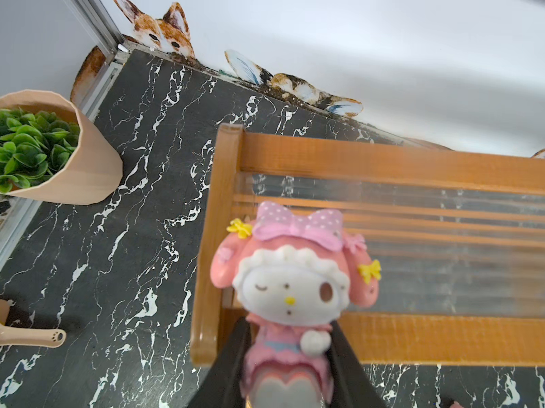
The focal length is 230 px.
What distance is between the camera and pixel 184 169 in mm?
427

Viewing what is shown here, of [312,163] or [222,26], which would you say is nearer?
[312,163]

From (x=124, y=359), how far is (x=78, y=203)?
9.42 inches

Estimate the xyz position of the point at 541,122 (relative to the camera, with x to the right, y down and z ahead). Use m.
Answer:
(0.431, -0.122, 0.335)

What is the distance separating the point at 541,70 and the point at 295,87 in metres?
0.363

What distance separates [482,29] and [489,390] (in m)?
0.510

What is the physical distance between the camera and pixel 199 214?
0.410m

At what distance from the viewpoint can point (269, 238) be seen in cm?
7.4

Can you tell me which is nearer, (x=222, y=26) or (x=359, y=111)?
(x=222, y=26)

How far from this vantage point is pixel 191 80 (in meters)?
0.468

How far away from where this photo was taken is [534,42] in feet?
0.829

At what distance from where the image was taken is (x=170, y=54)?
0.489 metres

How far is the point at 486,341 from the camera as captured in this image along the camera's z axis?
0.104 m

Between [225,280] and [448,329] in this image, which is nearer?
[225,280]

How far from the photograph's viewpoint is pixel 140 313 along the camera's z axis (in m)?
0.374

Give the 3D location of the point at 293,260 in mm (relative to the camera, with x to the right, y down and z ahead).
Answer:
(6, 16, 67)

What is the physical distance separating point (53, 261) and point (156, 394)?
252mm

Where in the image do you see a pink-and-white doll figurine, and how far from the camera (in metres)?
(292, 289), 0.066 metres
